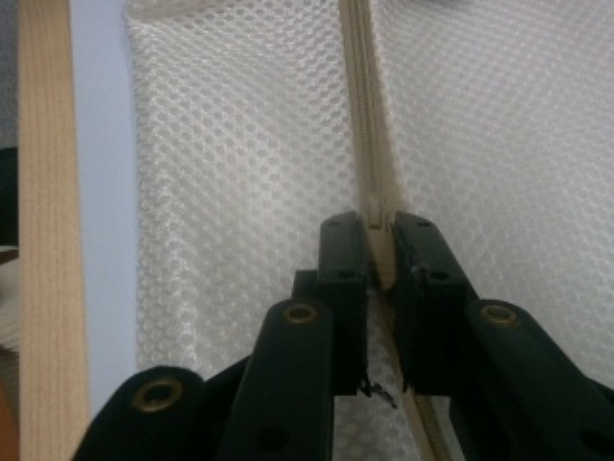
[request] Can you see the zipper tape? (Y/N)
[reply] Y
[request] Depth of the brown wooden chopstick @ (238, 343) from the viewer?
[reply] No brown wooden chopstick in view, so I can't say.
